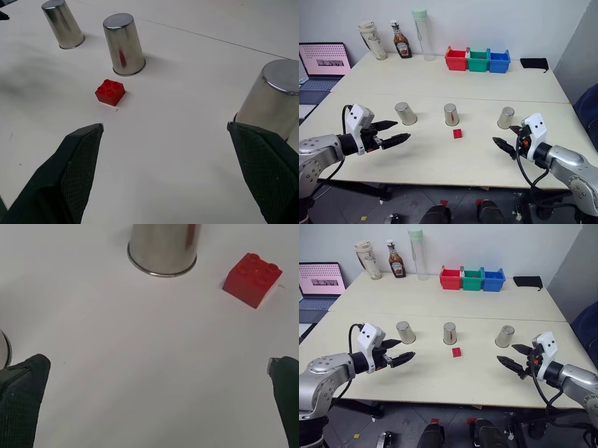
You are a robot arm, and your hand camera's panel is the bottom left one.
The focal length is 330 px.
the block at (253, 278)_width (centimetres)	3.2
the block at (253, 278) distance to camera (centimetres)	25.3
